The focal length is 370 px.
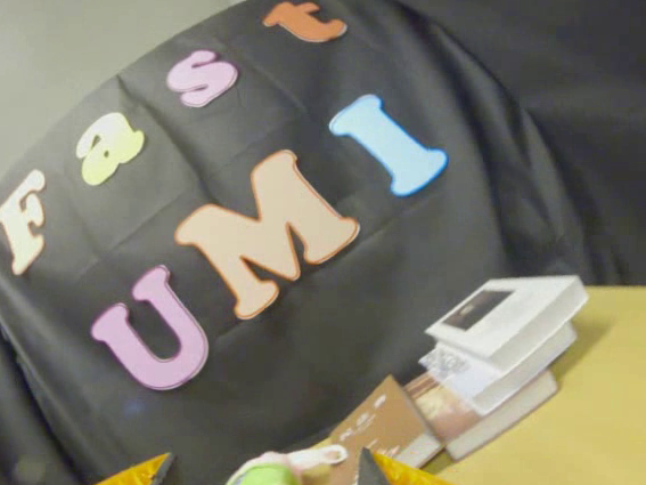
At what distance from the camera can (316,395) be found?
2.981ft

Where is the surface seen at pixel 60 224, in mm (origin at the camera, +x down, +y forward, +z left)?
(-118, 1068, 887)

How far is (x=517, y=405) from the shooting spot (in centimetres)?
38.6

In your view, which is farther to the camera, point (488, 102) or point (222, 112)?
point (222, 112)

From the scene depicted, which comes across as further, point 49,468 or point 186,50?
point 186,50

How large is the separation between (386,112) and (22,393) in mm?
1536

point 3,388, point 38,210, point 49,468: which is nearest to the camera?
point 49,468

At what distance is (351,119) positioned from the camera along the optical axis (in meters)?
1.001

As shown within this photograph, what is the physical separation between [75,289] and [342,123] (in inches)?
39.61

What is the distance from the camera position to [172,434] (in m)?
0.882

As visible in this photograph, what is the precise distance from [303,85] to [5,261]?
4.300ft

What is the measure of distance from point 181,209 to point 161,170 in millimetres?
171

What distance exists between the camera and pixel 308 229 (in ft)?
3.199

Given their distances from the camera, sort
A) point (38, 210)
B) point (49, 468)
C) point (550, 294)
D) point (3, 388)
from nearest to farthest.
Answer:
point (550, 294), point (49, 468), point (3, 388), point (38, 210)

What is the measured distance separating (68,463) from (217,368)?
2.161 feet

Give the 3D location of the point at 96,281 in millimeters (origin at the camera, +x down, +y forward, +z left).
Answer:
(112, 1013, 704)

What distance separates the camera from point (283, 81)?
1041 millimetres

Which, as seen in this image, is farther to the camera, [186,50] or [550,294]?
[186,50]

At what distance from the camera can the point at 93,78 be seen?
1.167m

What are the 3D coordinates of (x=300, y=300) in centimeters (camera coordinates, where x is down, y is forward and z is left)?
(16.9, 94.5, 5.7)

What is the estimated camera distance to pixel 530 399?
0.386 m

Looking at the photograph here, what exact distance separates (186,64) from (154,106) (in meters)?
0.211

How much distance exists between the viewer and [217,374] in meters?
0.925
